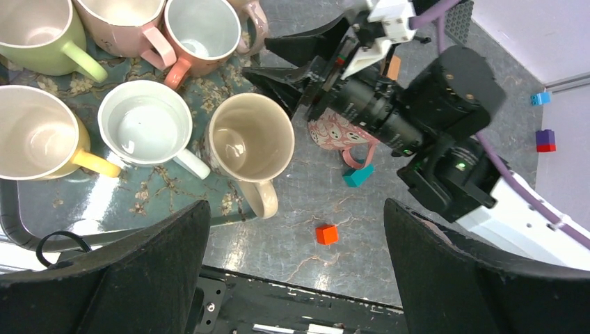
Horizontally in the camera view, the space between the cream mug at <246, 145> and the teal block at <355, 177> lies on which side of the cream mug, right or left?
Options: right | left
right
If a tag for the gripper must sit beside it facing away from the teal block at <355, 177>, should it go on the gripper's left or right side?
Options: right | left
left
